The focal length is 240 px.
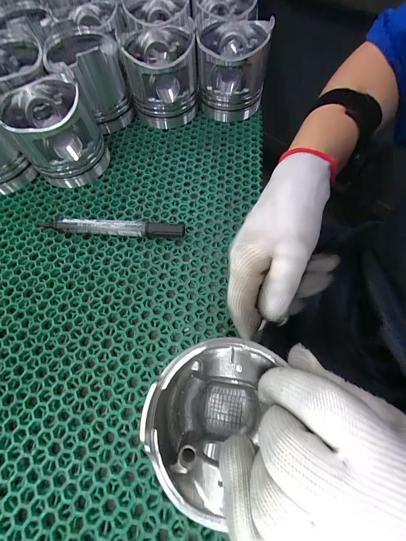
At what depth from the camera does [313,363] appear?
0.128m

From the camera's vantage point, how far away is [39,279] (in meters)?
0.248

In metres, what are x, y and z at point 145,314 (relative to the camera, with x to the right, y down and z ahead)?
(-0.057, 0.044, 0.234)

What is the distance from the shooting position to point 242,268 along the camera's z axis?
0.178 meters

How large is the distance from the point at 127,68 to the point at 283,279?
306 mm

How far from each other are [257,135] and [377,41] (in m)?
0.139

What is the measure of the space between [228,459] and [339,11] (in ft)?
3.718

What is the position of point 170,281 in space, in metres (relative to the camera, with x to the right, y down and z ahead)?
(-0.034, 0.011, 0.245)

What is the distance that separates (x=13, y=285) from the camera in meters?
0.246

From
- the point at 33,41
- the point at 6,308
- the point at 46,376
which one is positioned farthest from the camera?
the point at 33,41

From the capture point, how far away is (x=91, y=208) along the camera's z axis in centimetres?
28.2

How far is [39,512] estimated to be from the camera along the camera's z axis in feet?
0.569

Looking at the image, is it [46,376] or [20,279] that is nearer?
[46,376]

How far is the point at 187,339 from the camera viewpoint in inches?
8.72

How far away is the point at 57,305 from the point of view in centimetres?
23.5

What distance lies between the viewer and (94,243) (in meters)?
0.264

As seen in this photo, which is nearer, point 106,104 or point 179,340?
point 179,340

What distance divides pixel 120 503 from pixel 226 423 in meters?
0.097

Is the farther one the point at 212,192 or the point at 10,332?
the point at 212,192

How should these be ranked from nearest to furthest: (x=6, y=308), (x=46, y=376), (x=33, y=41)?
(x=46, y=376) → (x=6, y=308) → (x=33, y=41)

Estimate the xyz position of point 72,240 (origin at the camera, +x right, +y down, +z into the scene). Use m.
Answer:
(-0.147, -0.034, 0.265)

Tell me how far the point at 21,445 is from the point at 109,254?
0.584 ft

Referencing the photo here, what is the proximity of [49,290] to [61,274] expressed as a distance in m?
0.020
